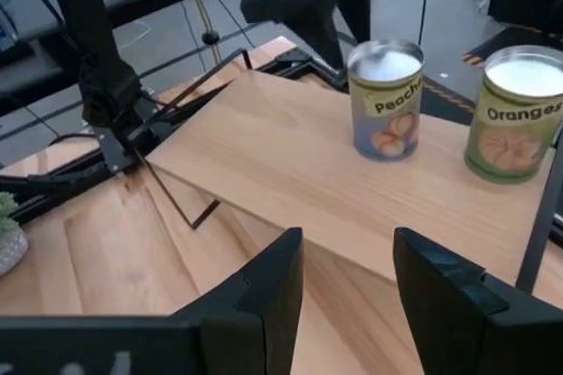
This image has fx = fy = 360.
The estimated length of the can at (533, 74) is 11.6 centimetres.
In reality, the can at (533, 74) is 6.4 centimetres wide.
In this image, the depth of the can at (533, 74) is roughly 26.8 centimetres.
